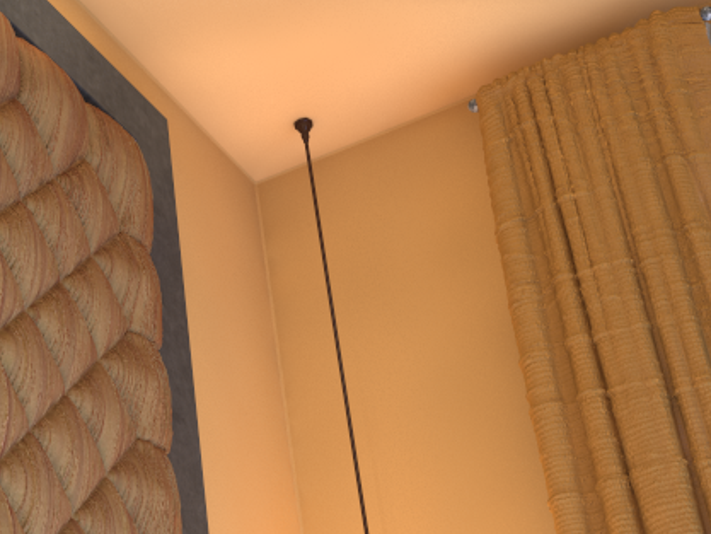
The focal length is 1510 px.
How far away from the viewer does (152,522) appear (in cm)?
340

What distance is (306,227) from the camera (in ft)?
16.2

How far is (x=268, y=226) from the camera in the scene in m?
5.00

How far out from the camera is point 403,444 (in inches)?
175

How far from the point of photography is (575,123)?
4.46 m

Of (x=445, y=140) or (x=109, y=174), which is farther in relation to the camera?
(x=445, y=140)

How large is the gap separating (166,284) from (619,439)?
1.26 meters

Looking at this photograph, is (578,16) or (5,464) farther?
(578,16)

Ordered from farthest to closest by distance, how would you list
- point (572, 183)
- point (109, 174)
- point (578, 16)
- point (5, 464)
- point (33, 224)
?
point (578, 16) > point (572, 183) > point (109, 174) > point (33, 224) > point (5, 464)

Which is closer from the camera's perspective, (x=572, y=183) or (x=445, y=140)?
(x=572, y=183)

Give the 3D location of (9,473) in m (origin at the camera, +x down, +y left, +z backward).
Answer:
(0.41, 0.68, -2.93)

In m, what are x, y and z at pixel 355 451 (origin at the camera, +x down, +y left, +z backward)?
(0.52, 0.00, -4.25)

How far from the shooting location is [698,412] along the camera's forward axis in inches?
154

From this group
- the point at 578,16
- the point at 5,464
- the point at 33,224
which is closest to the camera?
the point at 5,464

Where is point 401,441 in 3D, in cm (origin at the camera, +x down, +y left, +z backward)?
(51, -13, -444)

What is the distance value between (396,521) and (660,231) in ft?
3.58

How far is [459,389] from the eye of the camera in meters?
4.44

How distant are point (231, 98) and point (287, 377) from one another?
2.90 ft

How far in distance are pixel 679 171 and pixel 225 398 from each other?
4.58 ft

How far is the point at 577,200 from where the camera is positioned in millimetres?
4323

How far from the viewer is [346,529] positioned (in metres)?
4.39

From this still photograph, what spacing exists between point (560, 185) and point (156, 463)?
1.52m

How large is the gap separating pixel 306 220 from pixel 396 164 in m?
0.34
